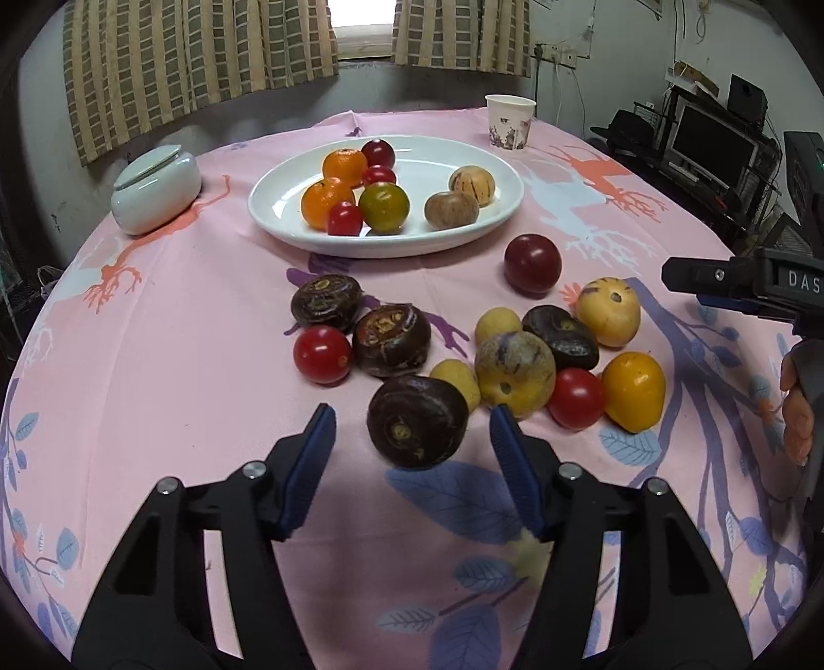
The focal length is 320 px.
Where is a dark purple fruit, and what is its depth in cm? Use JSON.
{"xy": [416, 419], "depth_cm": 11.7}
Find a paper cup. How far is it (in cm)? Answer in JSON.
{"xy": [510, 112], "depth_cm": 33.5}
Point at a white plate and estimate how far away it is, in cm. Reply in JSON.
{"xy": [425, 161], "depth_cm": 33.7}
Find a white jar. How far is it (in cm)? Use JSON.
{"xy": [158, 184], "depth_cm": 25.6}
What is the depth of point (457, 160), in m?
0.327
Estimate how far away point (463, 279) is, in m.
0.211
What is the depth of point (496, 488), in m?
0.125
